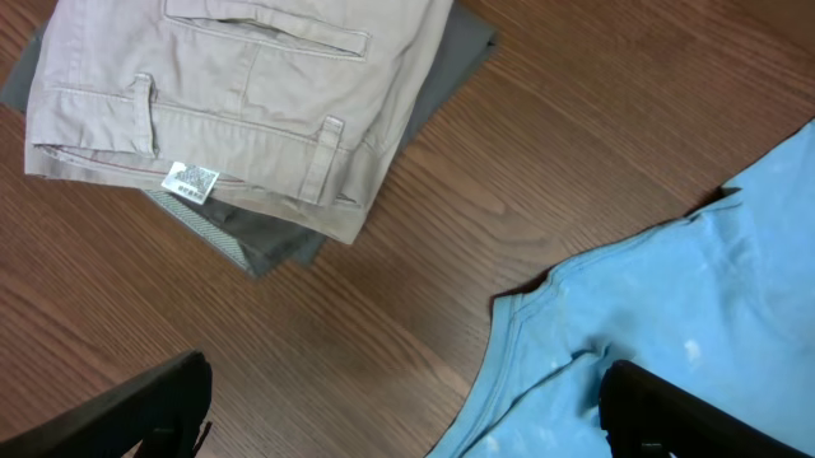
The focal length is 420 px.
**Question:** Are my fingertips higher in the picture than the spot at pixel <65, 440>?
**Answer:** Yes.

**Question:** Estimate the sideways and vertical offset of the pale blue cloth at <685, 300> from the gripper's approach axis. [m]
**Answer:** Right 0.208 m and down 0.111 m.

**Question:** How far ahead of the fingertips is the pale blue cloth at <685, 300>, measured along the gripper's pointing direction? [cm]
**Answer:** ~18.3 cm.

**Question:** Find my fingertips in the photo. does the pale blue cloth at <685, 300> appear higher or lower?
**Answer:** Higher.

